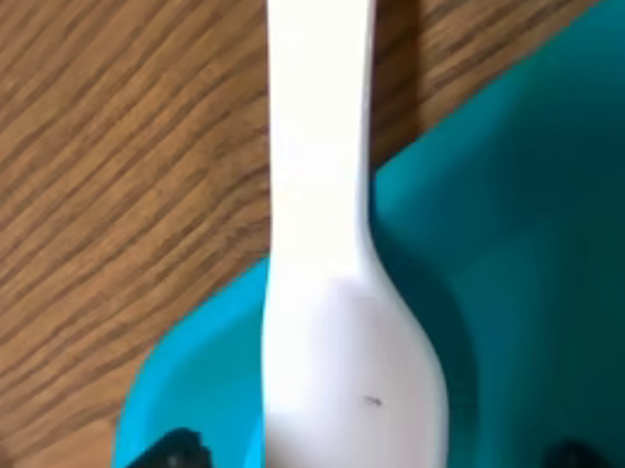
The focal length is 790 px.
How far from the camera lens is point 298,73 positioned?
0.090 m

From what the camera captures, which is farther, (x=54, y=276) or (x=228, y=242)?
(x=54, y=276)

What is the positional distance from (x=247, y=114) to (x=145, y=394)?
0.144 feet

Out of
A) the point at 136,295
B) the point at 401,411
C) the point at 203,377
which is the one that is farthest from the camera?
the point at 136,295

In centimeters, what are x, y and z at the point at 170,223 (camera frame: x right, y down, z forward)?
(-2.3, -0.2, 13.4)

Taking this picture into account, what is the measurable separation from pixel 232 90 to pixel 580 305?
6.0 centimetres

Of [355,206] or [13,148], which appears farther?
[13,148]

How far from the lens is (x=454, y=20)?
9.6cm

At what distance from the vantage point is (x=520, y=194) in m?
0.089

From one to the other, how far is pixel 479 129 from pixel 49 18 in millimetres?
94

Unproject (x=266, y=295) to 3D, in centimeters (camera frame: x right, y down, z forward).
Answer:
(-0.5, 0.7, 9.6)

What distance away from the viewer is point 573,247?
9.1 cm

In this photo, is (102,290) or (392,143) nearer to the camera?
(392,143)

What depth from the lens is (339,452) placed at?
0.297ft

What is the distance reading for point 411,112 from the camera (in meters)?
0.102

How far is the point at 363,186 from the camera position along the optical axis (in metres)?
0.086

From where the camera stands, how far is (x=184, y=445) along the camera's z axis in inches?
3.52

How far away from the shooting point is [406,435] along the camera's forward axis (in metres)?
0.085

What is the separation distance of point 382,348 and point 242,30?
2.19 inches

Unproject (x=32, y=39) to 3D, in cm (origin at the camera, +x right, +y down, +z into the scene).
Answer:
(-5.0, -3.5, 14.5)

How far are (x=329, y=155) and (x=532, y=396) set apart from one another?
0.041 meters

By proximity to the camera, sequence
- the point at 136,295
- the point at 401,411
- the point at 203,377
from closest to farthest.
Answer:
the point at 401,411 < the point at 203,377 < the point at 136,295

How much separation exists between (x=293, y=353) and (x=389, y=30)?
43mm
